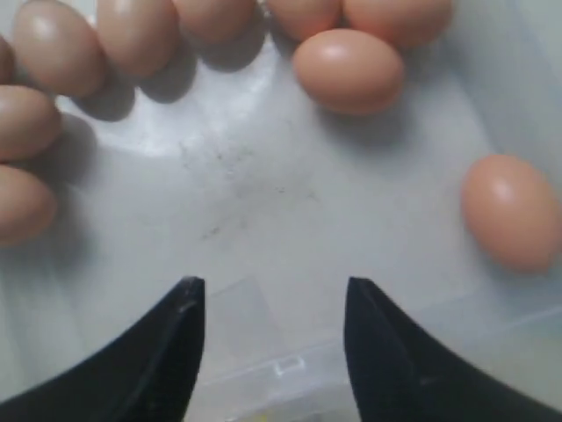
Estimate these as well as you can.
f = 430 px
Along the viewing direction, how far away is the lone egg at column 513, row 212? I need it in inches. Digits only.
7.6

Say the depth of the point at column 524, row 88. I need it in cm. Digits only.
23.6

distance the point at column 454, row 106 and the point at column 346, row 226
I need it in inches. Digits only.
3.6

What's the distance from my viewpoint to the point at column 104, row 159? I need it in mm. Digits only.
254

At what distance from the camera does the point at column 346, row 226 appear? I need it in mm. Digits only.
240

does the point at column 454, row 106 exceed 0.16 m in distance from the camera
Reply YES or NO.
YES

